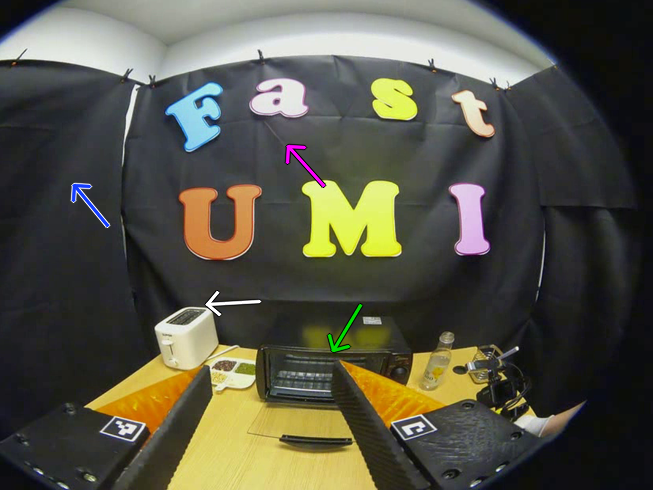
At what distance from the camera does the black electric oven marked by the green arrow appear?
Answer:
0.460 m.
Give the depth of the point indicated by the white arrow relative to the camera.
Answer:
0.794 m.
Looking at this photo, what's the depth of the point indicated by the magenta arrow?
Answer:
0.826 m.
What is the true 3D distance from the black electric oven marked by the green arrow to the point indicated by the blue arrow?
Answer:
0.963 m.
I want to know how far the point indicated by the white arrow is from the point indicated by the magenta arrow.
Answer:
0.704 m.
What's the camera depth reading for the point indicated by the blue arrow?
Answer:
0.499 m.
